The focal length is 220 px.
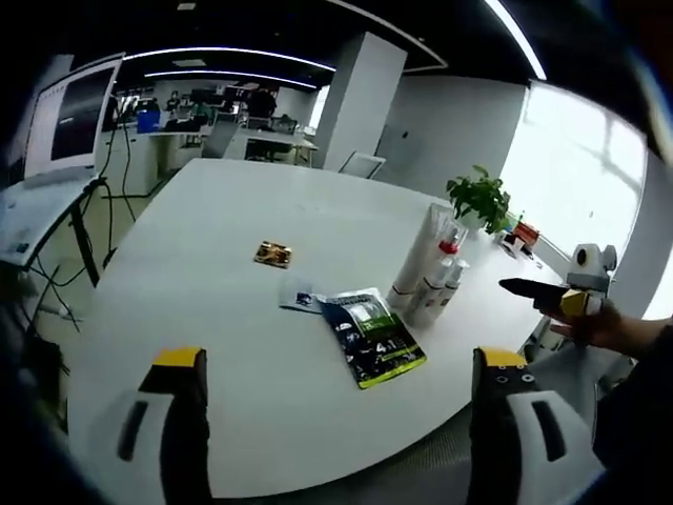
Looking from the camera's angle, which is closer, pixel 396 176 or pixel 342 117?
pixel 342 117

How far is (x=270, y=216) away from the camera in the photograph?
53.0cm

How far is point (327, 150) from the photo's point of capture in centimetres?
276.1

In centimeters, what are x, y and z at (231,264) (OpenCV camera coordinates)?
(-18.4, 2.3, 34.3)

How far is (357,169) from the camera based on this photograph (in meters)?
1.407

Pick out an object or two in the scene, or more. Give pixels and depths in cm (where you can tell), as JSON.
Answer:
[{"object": "large window", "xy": [573, 179]}, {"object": "white worktop", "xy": [211, 316], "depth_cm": 24.6}]

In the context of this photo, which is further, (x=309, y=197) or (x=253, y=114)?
(x=253, y=114)

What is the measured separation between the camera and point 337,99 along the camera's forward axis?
98.77 inches

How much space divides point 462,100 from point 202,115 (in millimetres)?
5149

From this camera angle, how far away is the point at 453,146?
2.463 metres

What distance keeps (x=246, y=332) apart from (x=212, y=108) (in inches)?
214.50

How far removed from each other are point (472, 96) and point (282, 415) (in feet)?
11.405

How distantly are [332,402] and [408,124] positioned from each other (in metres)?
3.795

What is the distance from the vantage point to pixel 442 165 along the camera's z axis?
2.659 m

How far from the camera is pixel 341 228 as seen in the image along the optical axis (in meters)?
0.576

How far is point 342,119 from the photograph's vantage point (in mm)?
2549

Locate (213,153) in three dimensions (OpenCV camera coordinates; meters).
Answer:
(-1.153, -0.891, 1.631)
